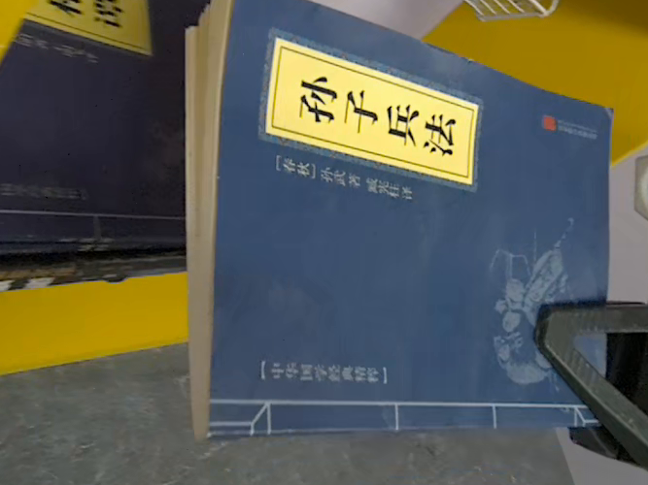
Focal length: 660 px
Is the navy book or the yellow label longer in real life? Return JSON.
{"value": "navy book"}

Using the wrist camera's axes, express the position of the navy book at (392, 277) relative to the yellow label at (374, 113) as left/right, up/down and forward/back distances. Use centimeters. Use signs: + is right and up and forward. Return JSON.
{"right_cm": 0.6, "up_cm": -5.4, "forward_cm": -0.2}

